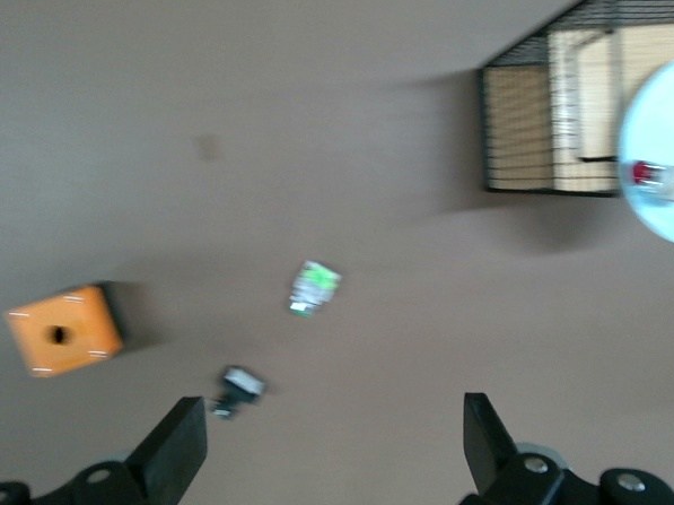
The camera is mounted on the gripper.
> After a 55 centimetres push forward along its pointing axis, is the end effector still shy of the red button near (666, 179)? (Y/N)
N
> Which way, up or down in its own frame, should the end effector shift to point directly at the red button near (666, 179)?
up
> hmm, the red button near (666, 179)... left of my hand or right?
right
